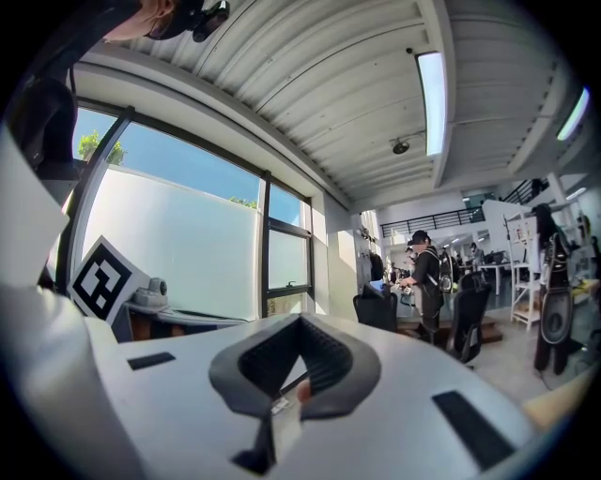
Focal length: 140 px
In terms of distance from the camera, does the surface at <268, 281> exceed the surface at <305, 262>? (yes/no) No.
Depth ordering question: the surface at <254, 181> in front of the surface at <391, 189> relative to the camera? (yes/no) Yes.
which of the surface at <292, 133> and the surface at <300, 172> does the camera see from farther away The surface at <300, 172>.
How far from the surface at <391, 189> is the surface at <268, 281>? 8.9 ft.
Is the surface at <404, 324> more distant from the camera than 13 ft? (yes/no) No.
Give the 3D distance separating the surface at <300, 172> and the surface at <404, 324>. 10.3 ft.
